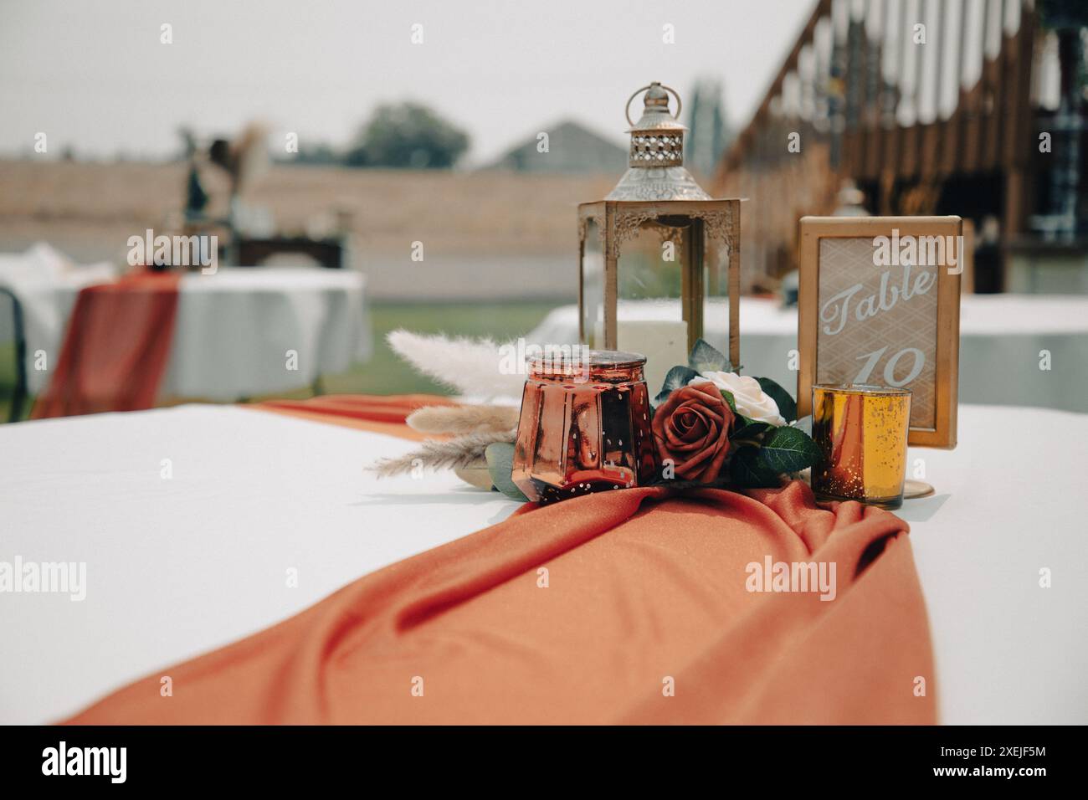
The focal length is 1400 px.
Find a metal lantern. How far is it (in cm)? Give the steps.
Position in the image: (659, 253)
Edges: (654, 83), (660, 386)
Size in pixels = sqrt((660 - 654)^2 + (386 - 83)^2) = 303 px
Actual size ≈ 23.9 cm
Distance = focal length * actual size / size in pixels = 1400 * 23.9 / 303 = 110.4 cm
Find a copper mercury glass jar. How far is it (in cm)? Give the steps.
Position in the image: (583, 426)
Edges: (543, 502), (623, 353)
Size in pixels = sqrt((623 - 543)^2 + (502 - 353)^2) = 169 px
Actual size ≈ 12.0 cm
Distance = focal length * actual size / size in pixels = 1400 * 12.0 / 169 = 99.4 cm
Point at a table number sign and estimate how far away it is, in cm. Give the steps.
Position in the image: (882, 312)
Edges: (854, 217), (924, 445)
Size in pixels = sqrt((924 - 854)^2 + (445 - 217)^2) = 239 px
Actual size ≈ 18.7 cm
Distance = focal length * actual size / size in pixels = 1400 * 18.7 / 239 = 109.5 cm
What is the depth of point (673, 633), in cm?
81.2
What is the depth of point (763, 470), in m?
1.039
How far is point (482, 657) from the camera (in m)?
0.782
